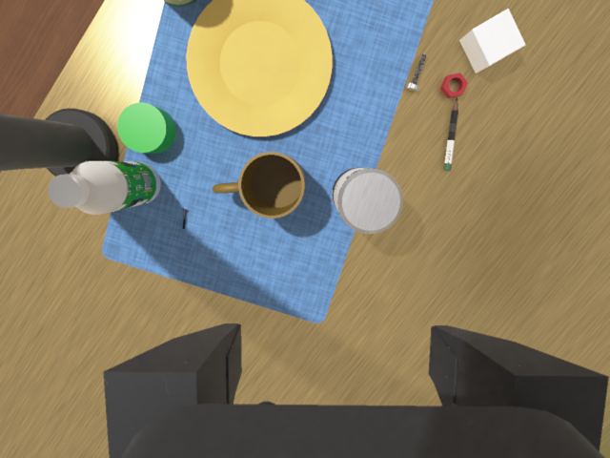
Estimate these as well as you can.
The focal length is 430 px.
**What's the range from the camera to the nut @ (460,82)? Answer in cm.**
Roughly 52 cm from the viewpoint.

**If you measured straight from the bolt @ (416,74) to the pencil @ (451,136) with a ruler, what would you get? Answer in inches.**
Estimated: 3 in.

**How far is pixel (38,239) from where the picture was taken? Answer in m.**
The depth is 0.56 m.

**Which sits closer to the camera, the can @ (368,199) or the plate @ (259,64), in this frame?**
Closer: the can

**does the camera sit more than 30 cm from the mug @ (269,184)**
yes

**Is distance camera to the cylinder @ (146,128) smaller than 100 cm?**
yes

